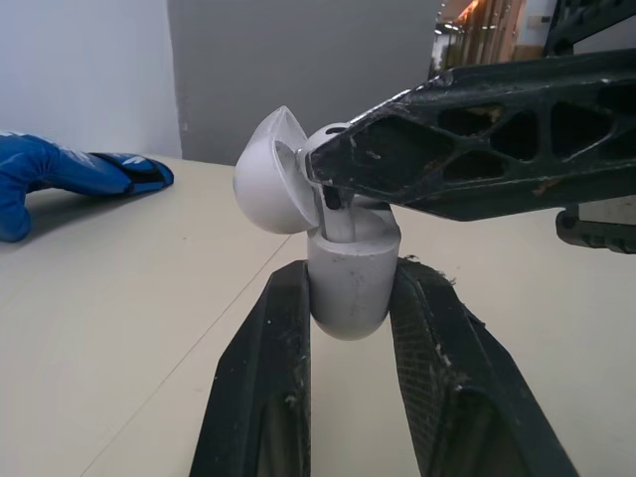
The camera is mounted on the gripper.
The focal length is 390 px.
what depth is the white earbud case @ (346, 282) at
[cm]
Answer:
8.0
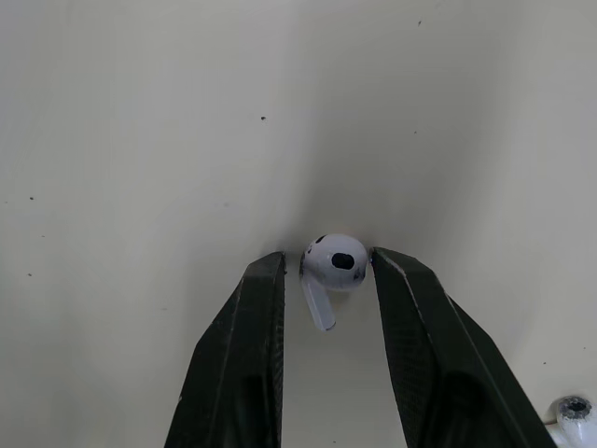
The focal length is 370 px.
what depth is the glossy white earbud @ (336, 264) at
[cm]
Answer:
9.4
